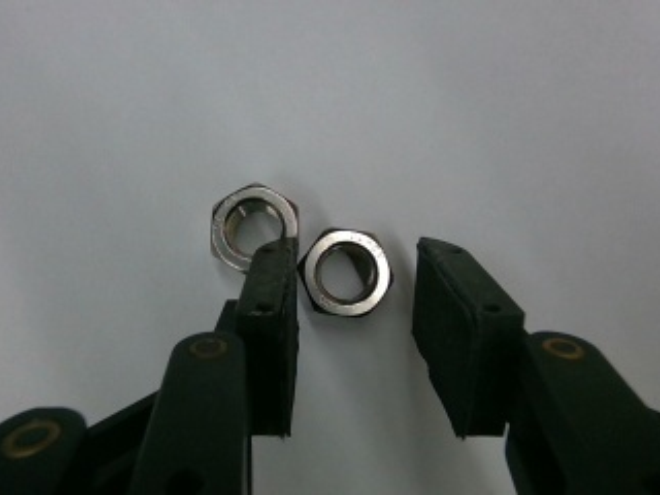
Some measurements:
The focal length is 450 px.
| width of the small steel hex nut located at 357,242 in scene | 0.7in |
